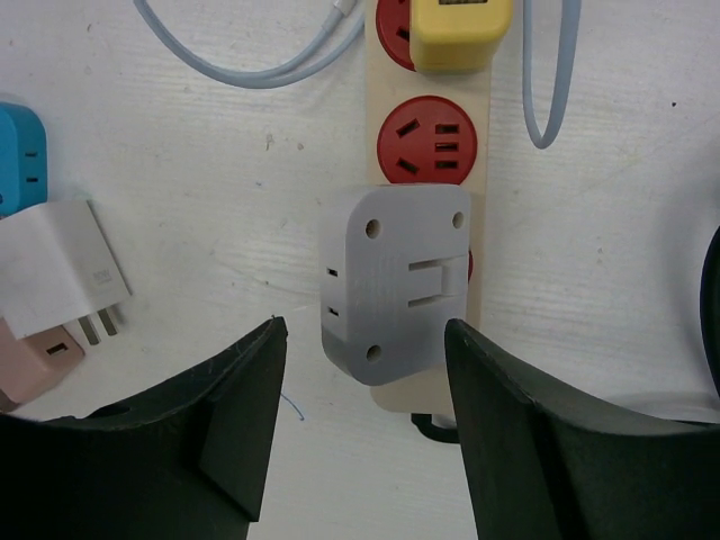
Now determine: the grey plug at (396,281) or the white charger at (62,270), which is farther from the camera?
The white charger sits farther back.
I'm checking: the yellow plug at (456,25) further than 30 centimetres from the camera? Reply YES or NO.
NO
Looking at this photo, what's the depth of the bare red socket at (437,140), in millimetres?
Its depth is about 160 millimetres.
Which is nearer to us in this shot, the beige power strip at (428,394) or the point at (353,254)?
The closer one is the point at (353,254).
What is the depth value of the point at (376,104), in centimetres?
That's 16.3 centimetres.
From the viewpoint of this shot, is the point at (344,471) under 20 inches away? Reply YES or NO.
YES
